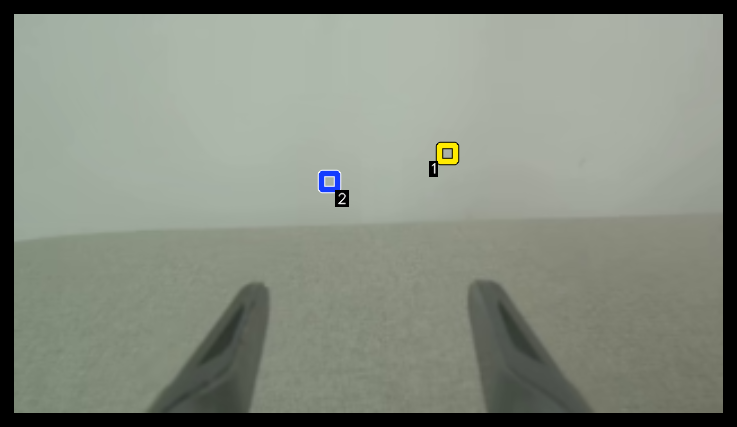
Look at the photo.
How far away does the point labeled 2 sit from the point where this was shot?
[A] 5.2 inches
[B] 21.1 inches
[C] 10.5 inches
B
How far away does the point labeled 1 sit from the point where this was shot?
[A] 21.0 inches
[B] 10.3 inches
A
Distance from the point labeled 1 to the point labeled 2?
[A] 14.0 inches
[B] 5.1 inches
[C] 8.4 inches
B
